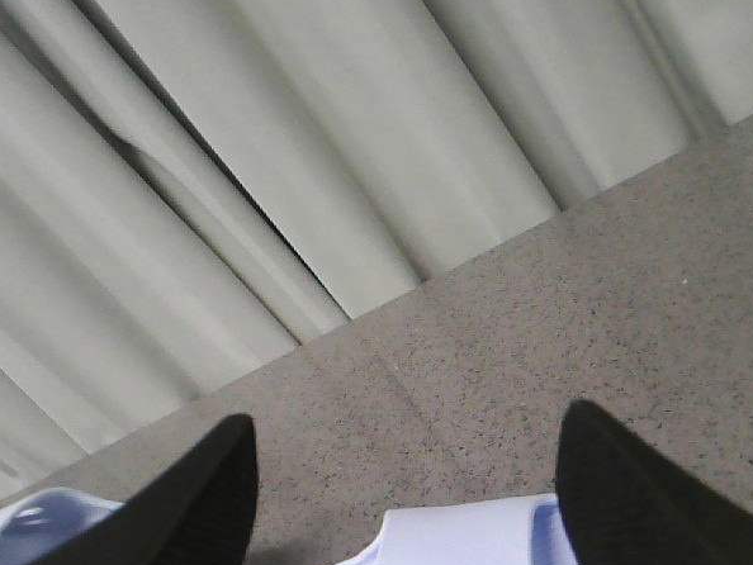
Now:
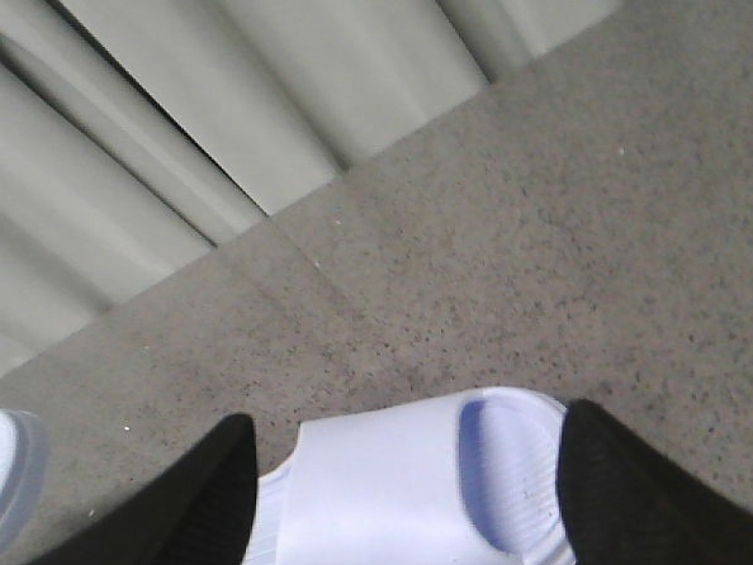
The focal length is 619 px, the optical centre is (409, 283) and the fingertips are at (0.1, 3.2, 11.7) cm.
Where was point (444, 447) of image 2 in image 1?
[519, 543]
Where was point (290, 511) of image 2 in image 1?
out of view
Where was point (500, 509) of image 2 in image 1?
out of view
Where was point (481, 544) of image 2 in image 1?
out of view
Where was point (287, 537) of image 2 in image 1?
out of view
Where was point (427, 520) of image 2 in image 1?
out of view
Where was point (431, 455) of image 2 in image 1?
[507, 549]
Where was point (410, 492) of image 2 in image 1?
out of view
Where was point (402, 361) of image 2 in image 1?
[475, 464]
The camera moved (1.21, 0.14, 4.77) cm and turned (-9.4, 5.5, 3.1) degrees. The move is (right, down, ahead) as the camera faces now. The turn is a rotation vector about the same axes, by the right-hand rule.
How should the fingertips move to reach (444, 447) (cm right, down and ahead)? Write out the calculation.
In image 1: (519, 543)
Lens distortion: small, but the point shifts too little to triangulate reliably
Estimated depth ≈ 26.1 cm
Right of the camera = (x - centre x) × depth / focal length = (444 - 409) × 26.1 / 619 = 1.5 cm
Down from the camera = (y - centre y) × depth / focal length = (447 - 283) × 26.1 / 619 = 6.9 cm
From the fingertips = (right, down, depth) - fingertips = (1.5, 6.9, 26.1) - (0.1, 3.2, 11.7) = (1.4, 3.7, 14.4) cm
If I closed now, would that point be between the fingertips? no
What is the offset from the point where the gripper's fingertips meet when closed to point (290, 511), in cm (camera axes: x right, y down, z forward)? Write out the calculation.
In image 1: out of view, so can't triangulate
Estimated depth ≈ 25.9 cm
Right of the camera = (x - centre x) × depth / focal length = (290 - 409) × 25.9 / 619 = -5.0 cm
Down from the camera = (y - centre y) × depth / focal length = (511 - 283) × 25.9 / 619 = 9.5 cm
From the fingertips = (right, down, depth) - fingertips = (-5.0, 9.5, 25.9) - (0.1, 3.2, 11.7) = (-5.1, 6.3, 14.2) cm
If I closed now, would that point be between the fingertips? no
